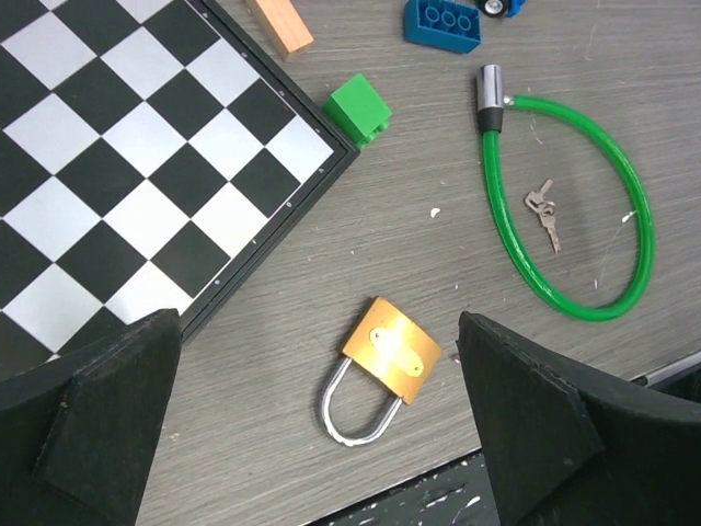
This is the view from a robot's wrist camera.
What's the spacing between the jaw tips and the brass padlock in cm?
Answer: 19.5 centimeters
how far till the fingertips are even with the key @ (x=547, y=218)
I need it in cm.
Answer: 22.3 centimeters
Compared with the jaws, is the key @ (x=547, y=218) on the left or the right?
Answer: right
